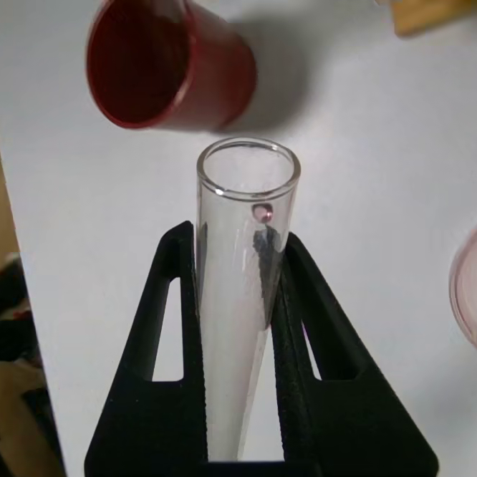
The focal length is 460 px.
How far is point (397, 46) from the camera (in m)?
0.274
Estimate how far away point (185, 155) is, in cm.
36.7
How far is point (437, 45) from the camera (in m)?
0.263
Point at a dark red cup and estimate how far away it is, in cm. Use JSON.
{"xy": [172, 66], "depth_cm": 32.4}
